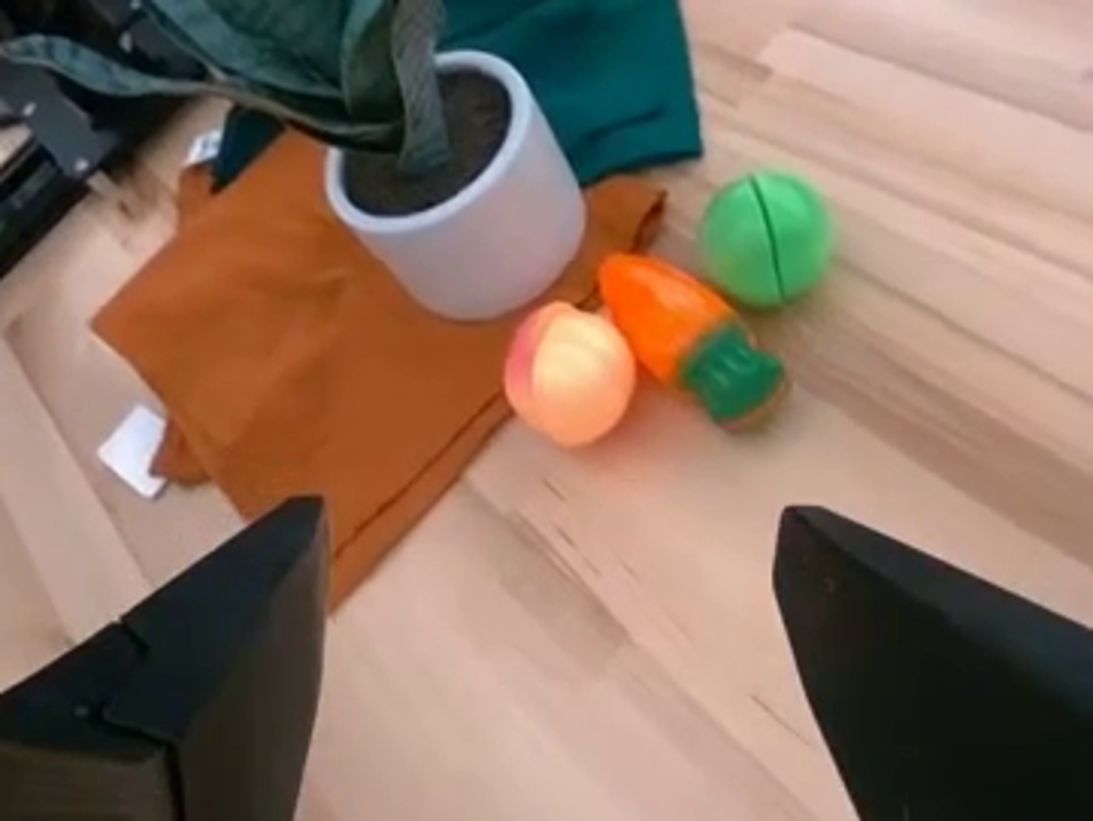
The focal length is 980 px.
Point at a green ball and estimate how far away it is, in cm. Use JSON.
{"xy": [764, 228], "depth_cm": 35.7}
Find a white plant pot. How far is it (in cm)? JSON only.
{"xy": [479, 249], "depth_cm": 40.6}
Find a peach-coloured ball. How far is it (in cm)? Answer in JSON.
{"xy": [567, 365], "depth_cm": 36.5}
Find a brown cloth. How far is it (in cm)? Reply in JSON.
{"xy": [331, 389], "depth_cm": 45.9}
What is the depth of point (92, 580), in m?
0.475
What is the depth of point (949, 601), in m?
0.081
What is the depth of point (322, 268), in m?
0.494
